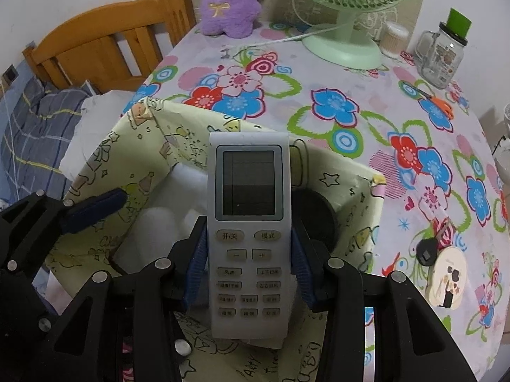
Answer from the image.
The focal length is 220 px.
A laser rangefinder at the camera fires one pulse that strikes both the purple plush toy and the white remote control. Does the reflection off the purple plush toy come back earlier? No
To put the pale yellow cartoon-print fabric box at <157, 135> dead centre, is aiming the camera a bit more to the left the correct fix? Yes
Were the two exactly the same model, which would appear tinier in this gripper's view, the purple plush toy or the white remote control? The purple plush toy
